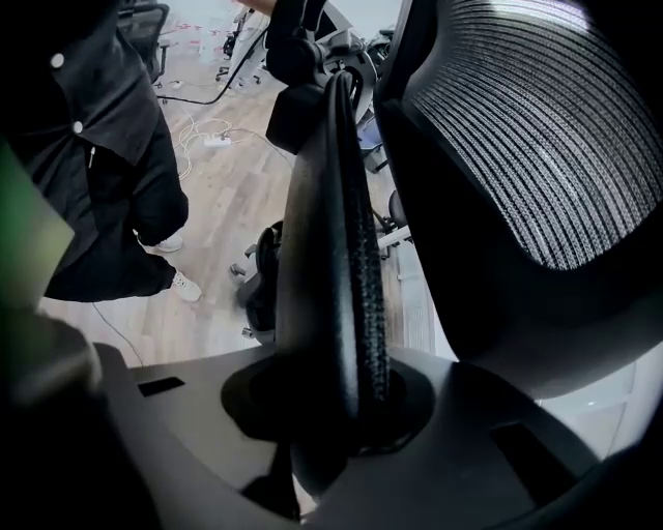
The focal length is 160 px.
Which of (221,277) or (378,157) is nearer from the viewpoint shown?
(221,277)

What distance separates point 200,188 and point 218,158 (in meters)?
0.298

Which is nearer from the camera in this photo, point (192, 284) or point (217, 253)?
point (192, 284)

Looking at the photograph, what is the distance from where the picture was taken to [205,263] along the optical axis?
721 millimetres

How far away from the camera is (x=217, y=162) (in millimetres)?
851

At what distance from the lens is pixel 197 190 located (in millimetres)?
751

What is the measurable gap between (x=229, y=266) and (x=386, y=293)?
1467 mm

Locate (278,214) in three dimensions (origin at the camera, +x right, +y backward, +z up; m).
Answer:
(-0.385, -1.049, 0.344)

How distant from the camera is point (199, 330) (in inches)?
24.05

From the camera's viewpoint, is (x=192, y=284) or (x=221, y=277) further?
(x=221, y=277)

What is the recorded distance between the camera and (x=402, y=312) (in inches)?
66.65

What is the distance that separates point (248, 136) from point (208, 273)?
120.3 centimetres

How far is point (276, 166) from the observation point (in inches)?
44.55

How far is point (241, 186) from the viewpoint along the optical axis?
93.0 cm

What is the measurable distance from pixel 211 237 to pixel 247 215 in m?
0.262

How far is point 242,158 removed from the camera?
97.2 cm

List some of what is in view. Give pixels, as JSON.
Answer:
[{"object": "mesh", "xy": [528, 136]}]

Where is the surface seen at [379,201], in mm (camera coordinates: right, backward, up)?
(631, -1965, 830)
